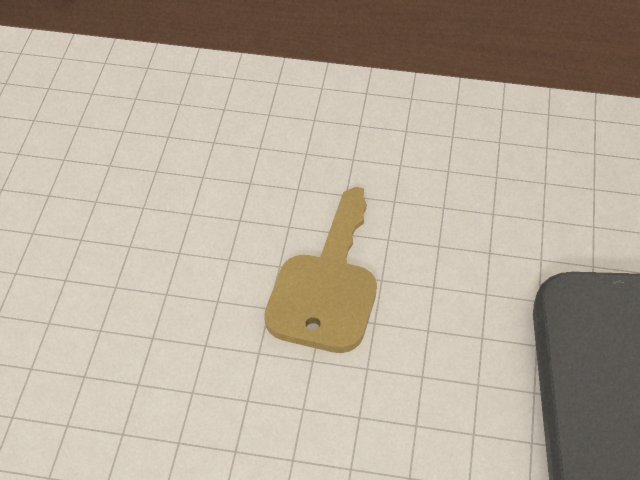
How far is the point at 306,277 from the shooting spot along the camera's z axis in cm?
28.7

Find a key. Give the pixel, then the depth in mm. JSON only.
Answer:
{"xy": [325, 289], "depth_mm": 284}

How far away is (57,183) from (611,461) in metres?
0.171

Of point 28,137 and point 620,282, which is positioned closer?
point 620,282

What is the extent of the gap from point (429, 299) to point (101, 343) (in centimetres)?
8.7

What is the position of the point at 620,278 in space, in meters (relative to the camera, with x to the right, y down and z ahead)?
(0.078, 0.010, 0.280)

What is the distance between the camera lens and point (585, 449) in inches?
9.82

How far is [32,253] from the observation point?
29.6 cm

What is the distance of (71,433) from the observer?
26.2 cm

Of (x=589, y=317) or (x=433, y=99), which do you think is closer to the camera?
(x=589, y=317)

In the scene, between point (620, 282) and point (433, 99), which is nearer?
point (620, 282)

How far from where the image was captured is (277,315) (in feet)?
0.916

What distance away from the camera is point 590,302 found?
275 millimetres

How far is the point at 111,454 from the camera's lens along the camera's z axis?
25.8 cm

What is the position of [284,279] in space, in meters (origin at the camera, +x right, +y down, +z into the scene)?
(-0.009, 0.011, 0.286)

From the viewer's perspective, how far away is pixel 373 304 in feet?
0.934
